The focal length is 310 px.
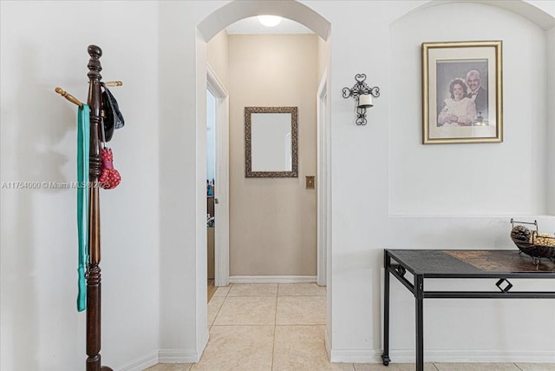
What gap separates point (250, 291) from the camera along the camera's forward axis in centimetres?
324

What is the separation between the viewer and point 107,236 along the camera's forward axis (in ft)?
5.83

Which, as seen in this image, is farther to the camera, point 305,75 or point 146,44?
point 305,75

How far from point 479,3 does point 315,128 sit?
177 cm

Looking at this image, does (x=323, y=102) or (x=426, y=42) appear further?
(x=323, y=102)

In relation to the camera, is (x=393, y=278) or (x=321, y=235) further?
(x=321, y=235)

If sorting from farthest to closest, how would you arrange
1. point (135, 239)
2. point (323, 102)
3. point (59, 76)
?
point (323, 102), point (135, 239), point (59, 76)

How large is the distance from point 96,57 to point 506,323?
283 cm

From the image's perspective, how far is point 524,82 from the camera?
6.82 feet

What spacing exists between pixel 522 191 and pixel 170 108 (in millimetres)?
2418

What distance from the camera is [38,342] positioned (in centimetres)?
146

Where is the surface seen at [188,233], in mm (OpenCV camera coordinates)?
(-583, 313, 2018)

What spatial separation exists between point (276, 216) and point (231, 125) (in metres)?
1.15

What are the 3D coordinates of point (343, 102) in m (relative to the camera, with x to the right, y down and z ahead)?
(0.43, -0.54, 2.02)

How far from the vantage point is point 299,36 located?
3.47 meters

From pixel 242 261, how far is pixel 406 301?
193cm

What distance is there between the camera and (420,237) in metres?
2.00

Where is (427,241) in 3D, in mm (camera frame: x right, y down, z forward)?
(978, 361, 2000)

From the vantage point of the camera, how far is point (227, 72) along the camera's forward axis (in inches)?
137

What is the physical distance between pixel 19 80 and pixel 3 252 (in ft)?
2.51

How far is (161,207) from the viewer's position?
79.4 inches

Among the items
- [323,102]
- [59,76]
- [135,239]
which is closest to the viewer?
[59,76]

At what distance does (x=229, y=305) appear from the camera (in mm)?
2898
